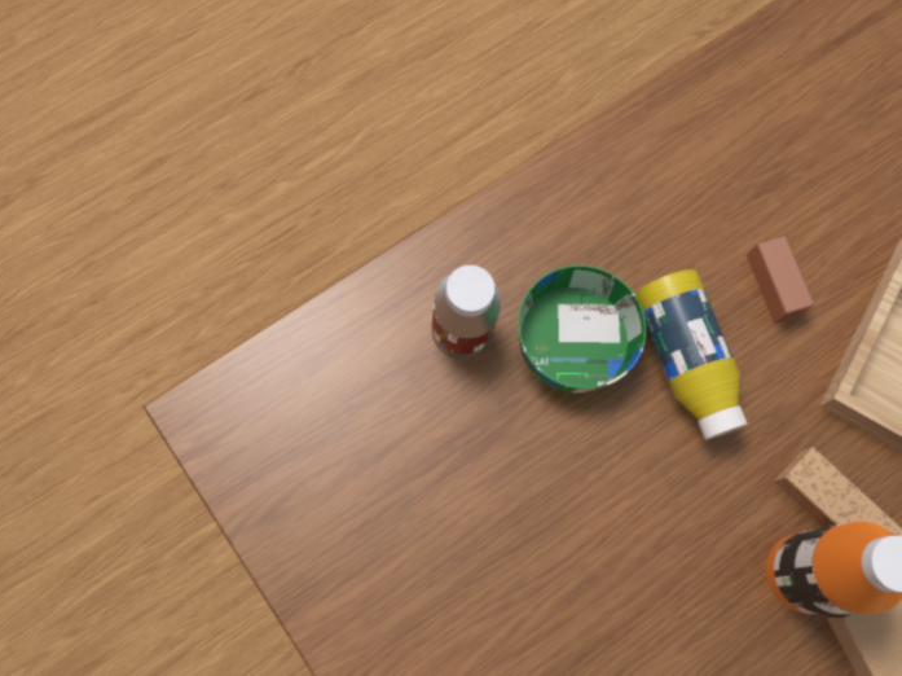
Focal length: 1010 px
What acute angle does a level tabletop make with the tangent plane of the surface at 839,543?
63 deg.

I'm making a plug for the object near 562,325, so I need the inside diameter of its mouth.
8.5 centimeters.

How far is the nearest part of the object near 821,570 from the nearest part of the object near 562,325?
15.3 centimeters.

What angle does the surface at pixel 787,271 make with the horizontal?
0 deg.

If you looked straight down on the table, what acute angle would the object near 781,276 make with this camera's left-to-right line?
73 deg.

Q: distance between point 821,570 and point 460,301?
26.8 centimeters.

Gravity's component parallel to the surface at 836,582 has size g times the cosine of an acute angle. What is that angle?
27 deg.

